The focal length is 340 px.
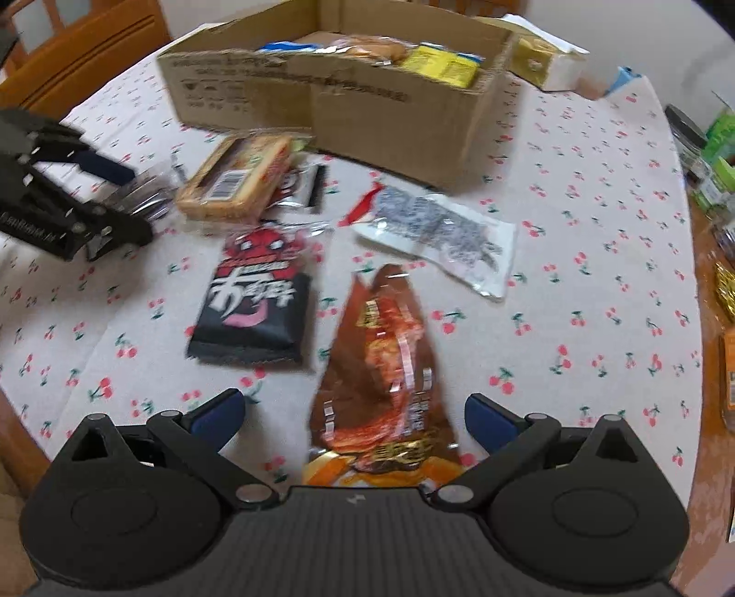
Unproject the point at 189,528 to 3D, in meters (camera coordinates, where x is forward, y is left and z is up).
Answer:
(0.043, 0.027, -0.035)

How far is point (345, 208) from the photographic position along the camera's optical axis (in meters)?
0.203

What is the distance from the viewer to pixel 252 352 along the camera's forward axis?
0.479 ft

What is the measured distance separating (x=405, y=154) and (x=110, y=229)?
0.596 ft

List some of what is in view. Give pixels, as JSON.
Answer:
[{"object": "brown pouch", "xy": [386, 367]}]

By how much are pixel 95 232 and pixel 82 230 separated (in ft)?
0.034

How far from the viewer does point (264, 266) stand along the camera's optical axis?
0.164 metres

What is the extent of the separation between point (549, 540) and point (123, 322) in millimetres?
212

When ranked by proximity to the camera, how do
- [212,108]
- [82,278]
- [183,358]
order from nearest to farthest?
[183,358] < [82,278] < [212,108]

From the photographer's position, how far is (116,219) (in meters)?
0.155

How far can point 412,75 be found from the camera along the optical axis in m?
0.144

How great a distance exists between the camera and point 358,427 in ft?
0.418

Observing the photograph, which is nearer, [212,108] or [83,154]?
[83,154]

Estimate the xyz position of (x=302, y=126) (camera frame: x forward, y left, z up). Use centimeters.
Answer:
(20.5, 3.6, 12.8)

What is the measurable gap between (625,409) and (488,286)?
115 mm

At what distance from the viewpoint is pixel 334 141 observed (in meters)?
0.209

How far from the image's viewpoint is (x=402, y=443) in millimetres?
123

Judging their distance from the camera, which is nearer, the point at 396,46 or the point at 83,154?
the point at 83,154
